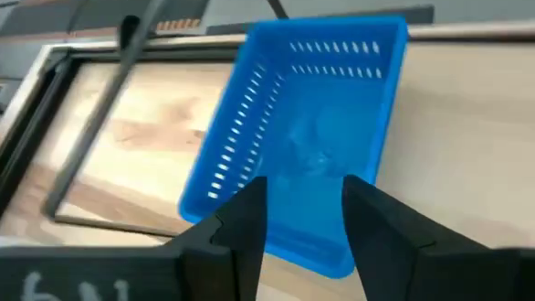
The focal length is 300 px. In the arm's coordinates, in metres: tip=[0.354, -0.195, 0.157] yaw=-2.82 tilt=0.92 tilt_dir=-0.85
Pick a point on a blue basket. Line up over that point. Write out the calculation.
Blue basket: pixel (297, 133)
Where the gripper would land: (371, 236)
Error right in the image ~ -0.053 m
Error up in the image ~ 0.091 m
Image right, in the arm's axes = (cos(yaw), sin(yaw)) = (cos(-2.82), sin(-2.82)) = (-0.949, -0.316)
Image up, in the arm's axes = (-sin(yaw), cos(yaw)) = (0.316, -0.949)
Move = error right * image right + error up * image up = -0.053 * (-0.949, -0.316) + 0.091 * (0.316, -0.949) = (0.079, -0.070) m
Target = tip + move = (0.354, -0.195) + (0.079, -0.070) = (0.433, -0.265) m
Length of the move = sqrt(0.079**2 + (-0.070)**2) = 0.106 m
Lined up to begin with (within 0.02 m)? 0.106 >= 0.02, so no
